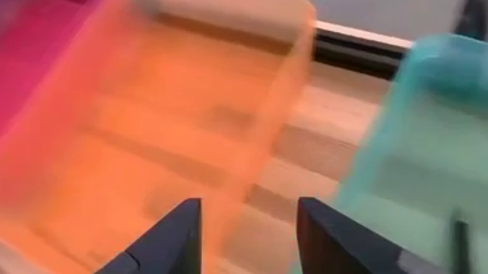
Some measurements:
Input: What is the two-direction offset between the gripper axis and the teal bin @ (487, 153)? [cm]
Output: 18 cm to the right / 5 cm down
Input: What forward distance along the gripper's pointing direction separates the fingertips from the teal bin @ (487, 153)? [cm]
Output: 18 cm
